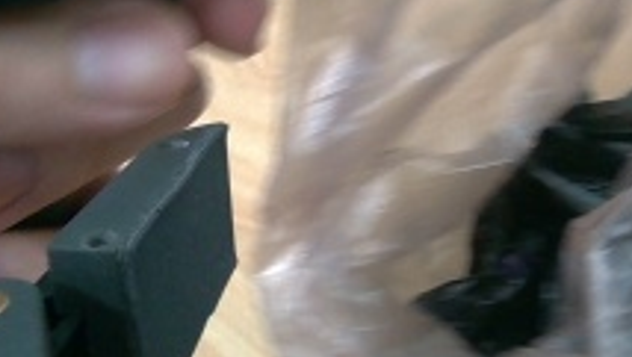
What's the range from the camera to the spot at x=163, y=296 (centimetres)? 9.7
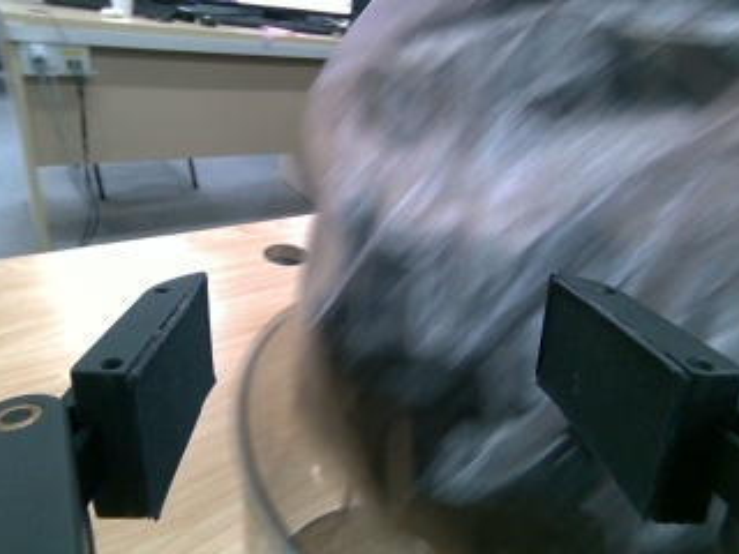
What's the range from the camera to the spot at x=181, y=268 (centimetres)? 49.7
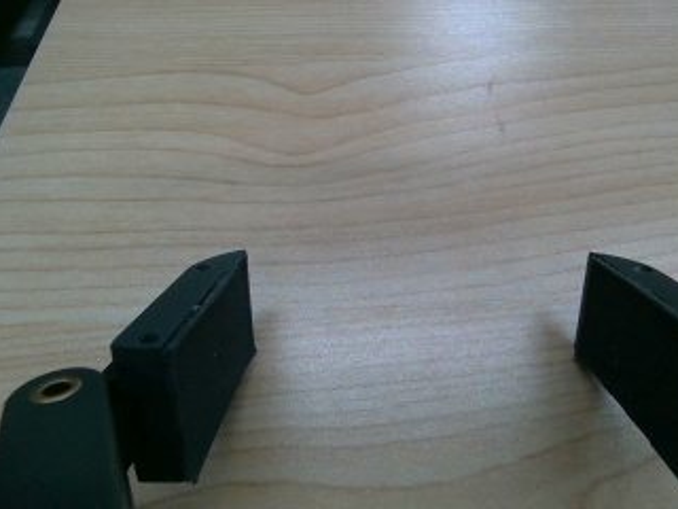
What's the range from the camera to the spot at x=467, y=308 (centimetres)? 10.6
